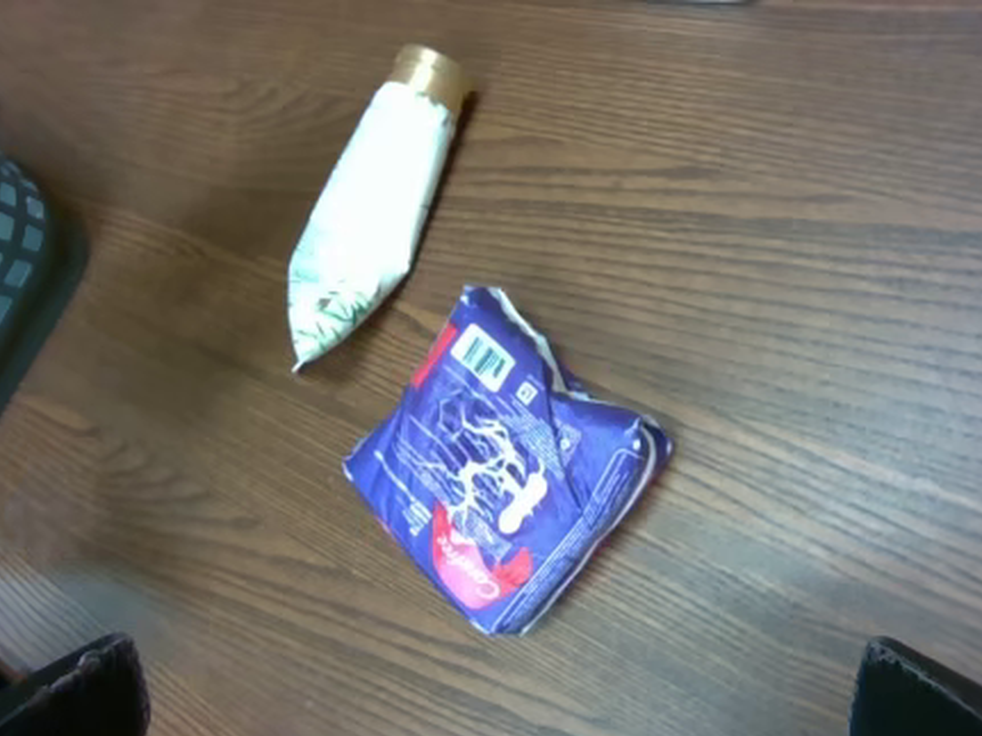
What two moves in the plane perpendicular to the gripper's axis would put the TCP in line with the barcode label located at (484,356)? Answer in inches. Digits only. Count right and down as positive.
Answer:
-0.3, 2.2
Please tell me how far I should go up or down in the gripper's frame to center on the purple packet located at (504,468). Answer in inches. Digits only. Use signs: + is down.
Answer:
3.8
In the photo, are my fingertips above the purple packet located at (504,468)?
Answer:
No
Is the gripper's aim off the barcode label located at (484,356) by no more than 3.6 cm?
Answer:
No
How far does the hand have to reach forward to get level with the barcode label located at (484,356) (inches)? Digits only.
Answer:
10.4
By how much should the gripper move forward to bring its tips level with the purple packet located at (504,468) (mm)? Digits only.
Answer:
229
